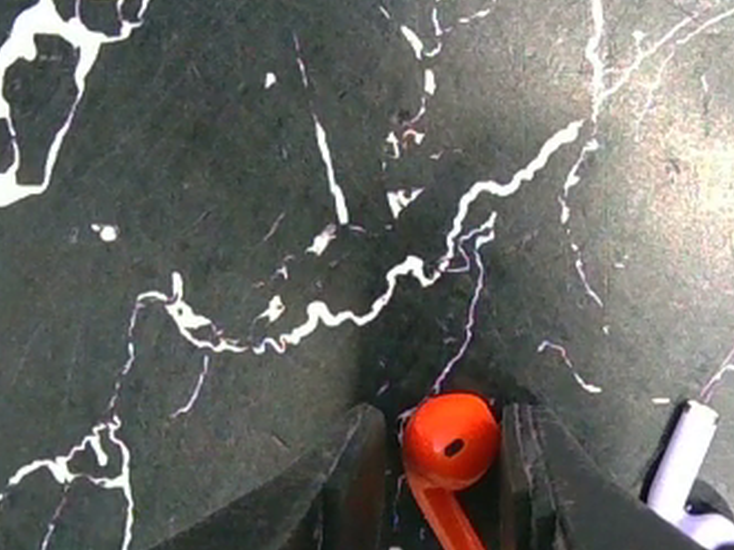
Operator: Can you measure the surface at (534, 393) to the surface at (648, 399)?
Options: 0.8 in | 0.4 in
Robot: 0.8 in
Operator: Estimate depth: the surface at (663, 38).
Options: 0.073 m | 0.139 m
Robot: 0.139 m
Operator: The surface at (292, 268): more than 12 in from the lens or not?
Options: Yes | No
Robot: No
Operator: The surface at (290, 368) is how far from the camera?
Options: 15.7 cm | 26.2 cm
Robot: 15.7 cm
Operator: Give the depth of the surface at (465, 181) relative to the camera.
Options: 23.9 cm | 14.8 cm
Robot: 14.8 cm
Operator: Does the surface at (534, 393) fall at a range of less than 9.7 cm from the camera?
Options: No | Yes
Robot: No
